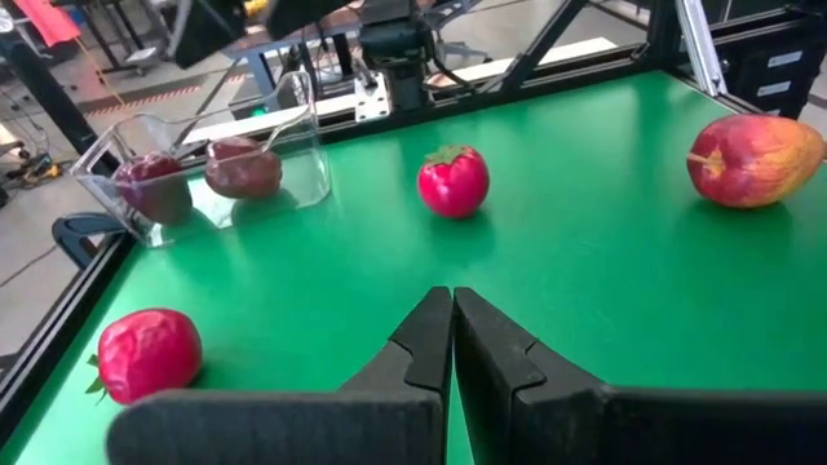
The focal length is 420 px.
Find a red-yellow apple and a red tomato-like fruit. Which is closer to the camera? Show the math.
Red-yellow apple: at (756, 155), depth ~ 30.4 cm
Red tomato-like fruit: at (452, 181), depth ~ 37.4 cm
Comparison: 30.4 < 37.4
Closer to the camera: red-yellow apple
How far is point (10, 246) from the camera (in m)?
2.45
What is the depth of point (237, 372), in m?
0.32
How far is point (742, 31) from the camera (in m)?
0.59
